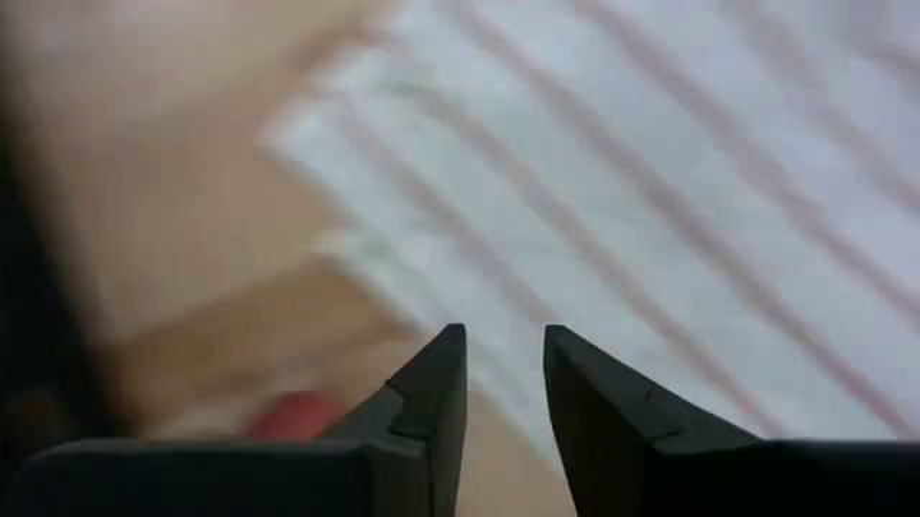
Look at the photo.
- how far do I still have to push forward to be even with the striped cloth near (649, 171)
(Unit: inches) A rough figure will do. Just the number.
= 4
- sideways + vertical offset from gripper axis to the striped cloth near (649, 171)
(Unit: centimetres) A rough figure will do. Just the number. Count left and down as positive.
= (-6, -3)
